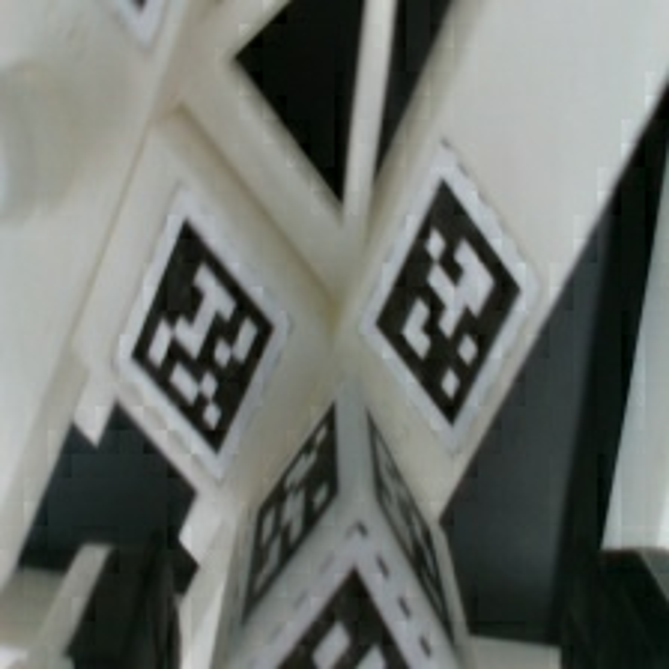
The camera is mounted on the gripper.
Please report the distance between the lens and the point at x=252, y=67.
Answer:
0.176 meters.
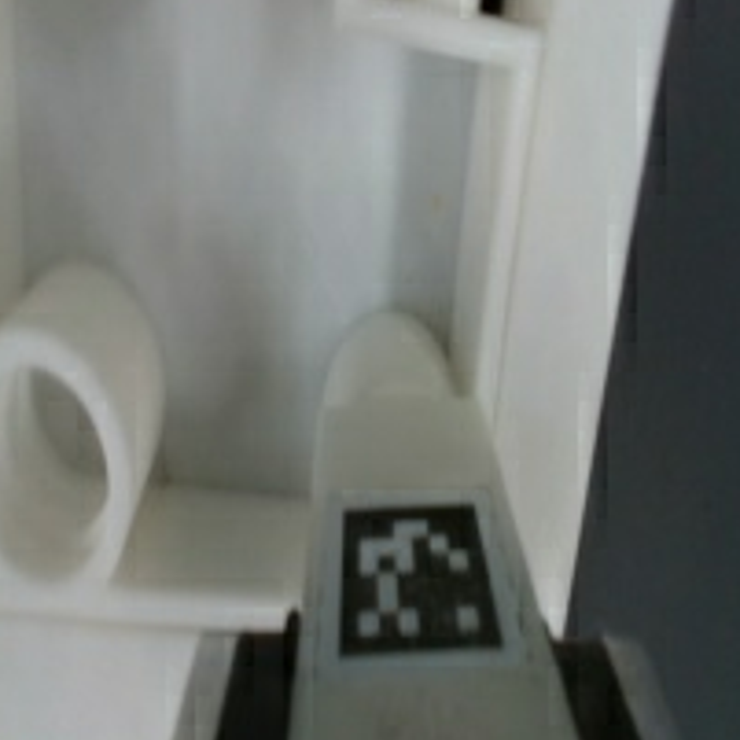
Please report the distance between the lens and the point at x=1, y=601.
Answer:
0.114 meters.
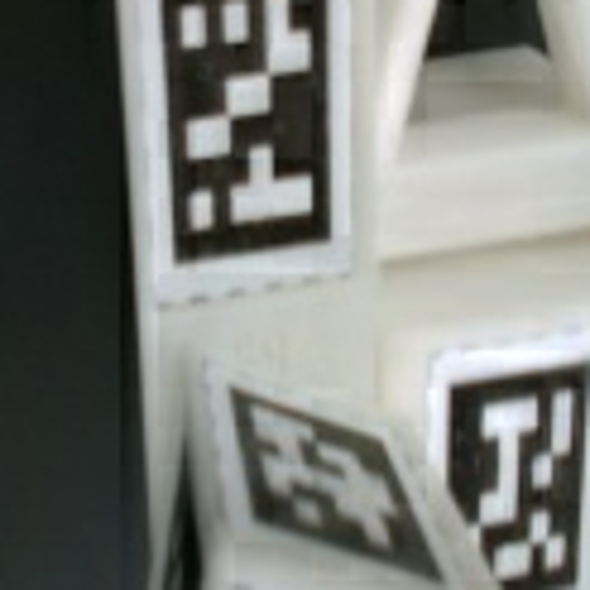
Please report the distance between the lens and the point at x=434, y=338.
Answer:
0.100 meters.
